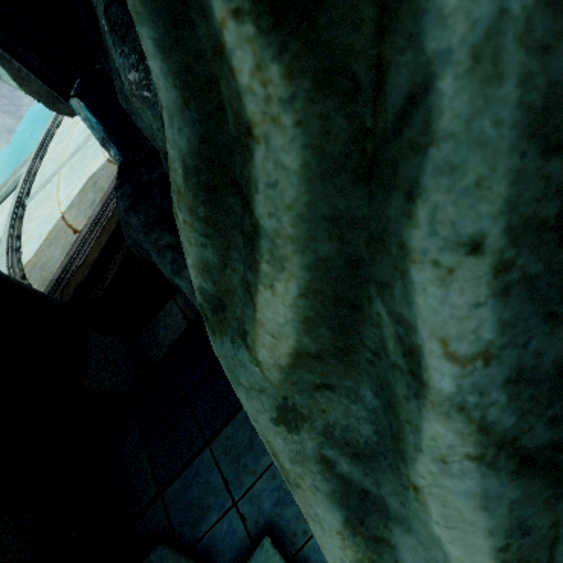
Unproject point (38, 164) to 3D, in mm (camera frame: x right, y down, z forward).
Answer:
(-6381, -3084, 12683)

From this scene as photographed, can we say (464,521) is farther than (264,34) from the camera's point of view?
Yes

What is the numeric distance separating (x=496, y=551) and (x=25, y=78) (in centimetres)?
862

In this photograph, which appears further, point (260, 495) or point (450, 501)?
point (260, 495)

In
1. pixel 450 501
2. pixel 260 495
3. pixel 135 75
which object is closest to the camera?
pixel 450 501

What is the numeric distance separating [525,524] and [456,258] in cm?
42

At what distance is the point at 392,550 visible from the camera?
0.87m

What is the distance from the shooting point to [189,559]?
15.4ft

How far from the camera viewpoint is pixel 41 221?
33.4 ft

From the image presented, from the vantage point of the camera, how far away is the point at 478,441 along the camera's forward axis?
24.8 inches

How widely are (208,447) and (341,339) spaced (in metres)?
5.09

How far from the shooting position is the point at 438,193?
20.3 inches

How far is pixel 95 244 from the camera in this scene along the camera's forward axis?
26.6 ft

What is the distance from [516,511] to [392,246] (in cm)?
42

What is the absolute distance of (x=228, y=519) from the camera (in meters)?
4.83

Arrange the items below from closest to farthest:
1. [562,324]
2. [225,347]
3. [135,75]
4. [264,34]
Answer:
1. [264,34]
2. [562,324]
3. [225,347]
4. [135,75]

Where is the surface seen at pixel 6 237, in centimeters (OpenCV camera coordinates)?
(-603, -97, 1057)

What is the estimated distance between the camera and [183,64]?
678 mm

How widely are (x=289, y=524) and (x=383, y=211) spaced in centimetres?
444

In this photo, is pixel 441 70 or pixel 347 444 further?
pixel 347 444

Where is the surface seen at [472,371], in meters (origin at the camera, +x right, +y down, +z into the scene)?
(0.23, 0.11, 0.59)

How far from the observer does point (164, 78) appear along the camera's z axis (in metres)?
0.71

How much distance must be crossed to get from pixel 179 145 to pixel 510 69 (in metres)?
0.49
